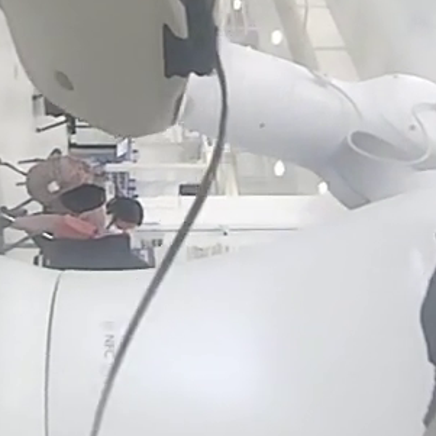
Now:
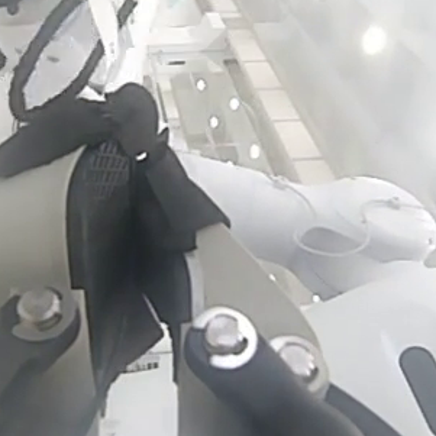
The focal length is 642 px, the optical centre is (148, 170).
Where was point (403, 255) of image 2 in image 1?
out of view
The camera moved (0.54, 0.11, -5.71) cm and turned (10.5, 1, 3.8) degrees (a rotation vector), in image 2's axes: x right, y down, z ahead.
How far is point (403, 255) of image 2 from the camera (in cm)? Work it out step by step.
In image 1: out of view, so can't triangulate
Depth by eye ≈ 56.2 cm
